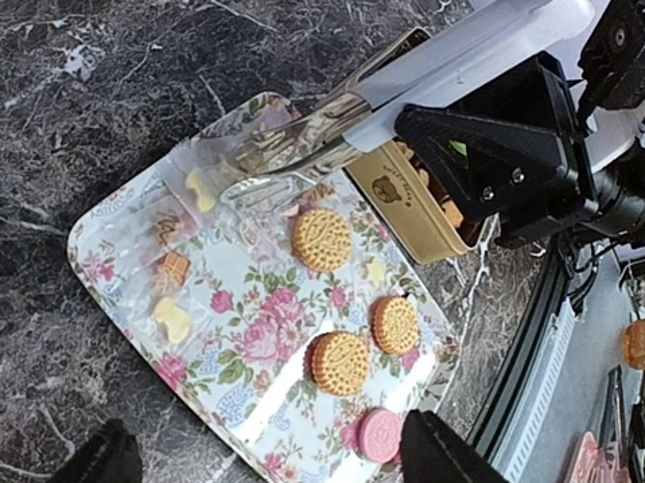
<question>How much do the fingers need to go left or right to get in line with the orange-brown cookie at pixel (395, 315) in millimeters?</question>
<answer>right 103 millimetres</answer>
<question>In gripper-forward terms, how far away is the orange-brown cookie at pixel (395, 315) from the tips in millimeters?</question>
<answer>about 222 millimetres</answer>
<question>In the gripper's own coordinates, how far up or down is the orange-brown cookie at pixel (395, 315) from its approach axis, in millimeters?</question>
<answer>down 145 millimetres</answer>
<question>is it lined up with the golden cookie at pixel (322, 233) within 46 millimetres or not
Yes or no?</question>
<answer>no</answer>
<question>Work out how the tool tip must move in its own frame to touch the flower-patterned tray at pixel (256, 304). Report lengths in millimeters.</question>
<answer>left 7 millimetres; down 102 millimetres; forward 184 millimetres</answer>
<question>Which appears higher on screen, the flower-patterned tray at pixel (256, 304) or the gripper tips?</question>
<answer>the flower-patterned tray at pixel (256, 304)</answer>
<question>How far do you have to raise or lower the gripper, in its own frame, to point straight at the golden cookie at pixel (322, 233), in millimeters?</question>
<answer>down 74 millimetres</answer>
